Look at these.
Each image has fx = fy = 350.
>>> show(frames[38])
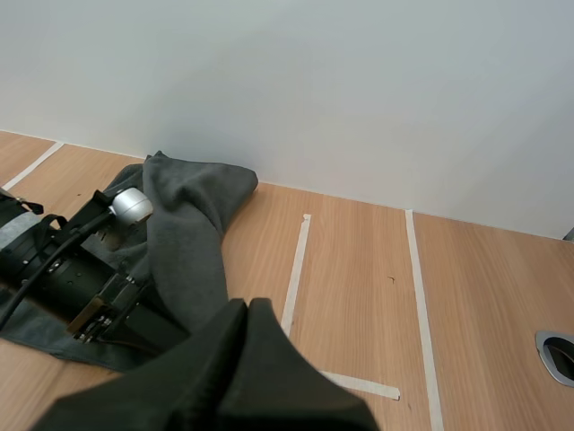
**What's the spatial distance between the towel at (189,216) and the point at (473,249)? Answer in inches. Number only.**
17

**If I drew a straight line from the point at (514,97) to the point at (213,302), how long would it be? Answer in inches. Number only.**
17

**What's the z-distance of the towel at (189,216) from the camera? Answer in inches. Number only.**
18

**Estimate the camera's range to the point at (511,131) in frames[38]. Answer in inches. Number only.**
18

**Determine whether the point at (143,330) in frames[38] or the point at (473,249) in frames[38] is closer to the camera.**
point at (143,330) in frames[38]

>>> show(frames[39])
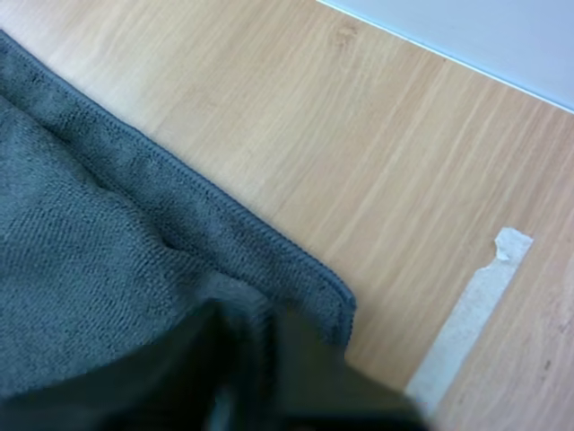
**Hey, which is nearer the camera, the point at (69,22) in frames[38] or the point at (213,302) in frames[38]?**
point at (213,302) in frames[38]

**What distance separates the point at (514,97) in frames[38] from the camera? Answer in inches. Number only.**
17

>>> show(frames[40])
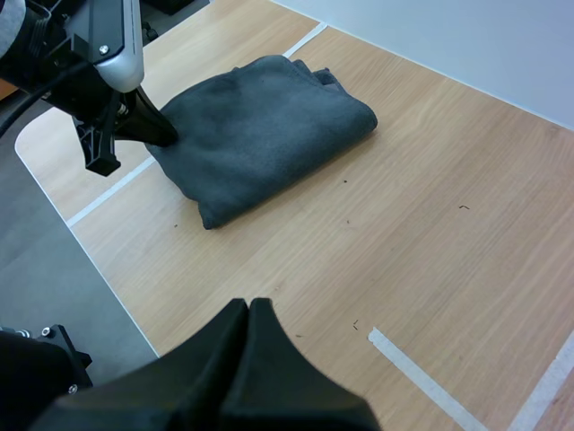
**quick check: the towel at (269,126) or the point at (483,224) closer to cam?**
point at (483,224)

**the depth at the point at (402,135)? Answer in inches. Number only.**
15

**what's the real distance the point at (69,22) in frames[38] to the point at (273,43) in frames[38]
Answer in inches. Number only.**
11

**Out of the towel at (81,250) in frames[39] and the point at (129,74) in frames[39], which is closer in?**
towel at (81,250) in frames[39]

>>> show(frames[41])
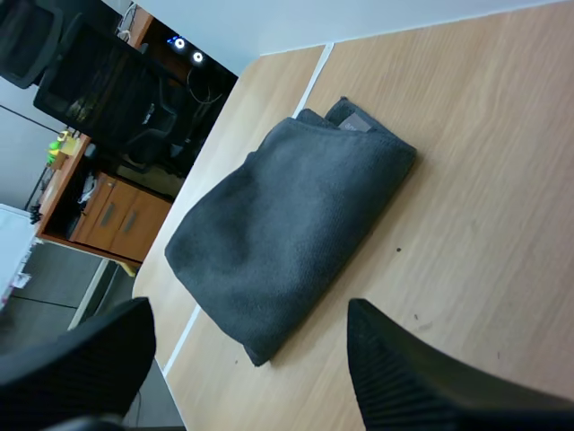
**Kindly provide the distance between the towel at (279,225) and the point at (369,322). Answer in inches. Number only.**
9

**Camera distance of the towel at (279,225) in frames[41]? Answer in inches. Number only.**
12

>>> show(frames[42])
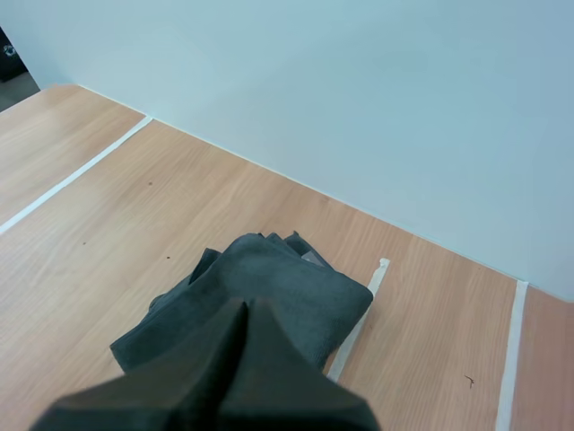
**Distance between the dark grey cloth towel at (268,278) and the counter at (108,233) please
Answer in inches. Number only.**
9

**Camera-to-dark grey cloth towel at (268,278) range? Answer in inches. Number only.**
15

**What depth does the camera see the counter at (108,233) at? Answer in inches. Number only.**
18

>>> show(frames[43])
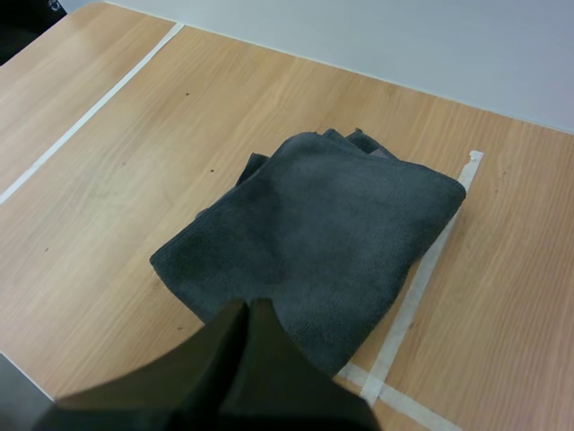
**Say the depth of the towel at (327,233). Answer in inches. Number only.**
12

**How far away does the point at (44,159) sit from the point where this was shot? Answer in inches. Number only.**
16

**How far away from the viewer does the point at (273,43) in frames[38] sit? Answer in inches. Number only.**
17

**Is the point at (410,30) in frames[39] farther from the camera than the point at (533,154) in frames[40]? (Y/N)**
N

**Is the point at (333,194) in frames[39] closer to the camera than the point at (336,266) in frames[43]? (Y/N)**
Y

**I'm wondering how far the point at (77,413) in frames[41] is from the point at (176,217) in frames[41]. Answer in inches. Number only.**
20

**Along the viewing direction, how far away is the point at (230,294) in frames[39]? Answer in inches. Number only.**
5

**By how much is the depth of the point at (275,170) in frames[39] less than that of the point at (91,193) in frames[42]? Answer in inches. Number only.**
13

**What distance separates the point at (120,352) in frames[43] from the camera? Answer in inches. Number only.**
12

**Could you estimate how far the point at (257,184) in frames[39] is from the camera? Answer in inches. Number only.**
6

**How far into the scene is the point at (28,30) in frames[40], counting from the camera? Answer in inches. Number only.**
9

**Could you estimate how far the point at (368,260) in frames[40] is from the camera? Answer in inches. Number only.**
13

